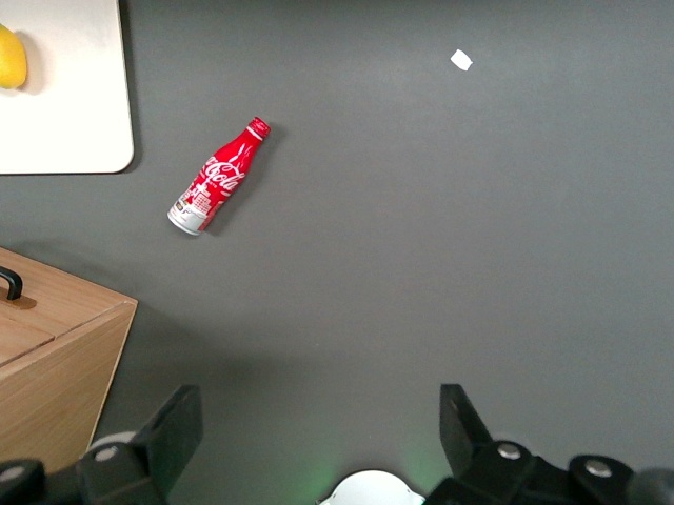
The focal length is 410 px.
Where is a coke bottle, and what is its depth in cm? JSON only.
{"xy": [218, 176], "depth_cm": 54.6}
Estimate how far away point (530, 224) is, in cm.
61.7
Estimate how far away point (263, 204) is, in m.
0.607
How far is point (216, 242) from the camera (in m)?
0.616
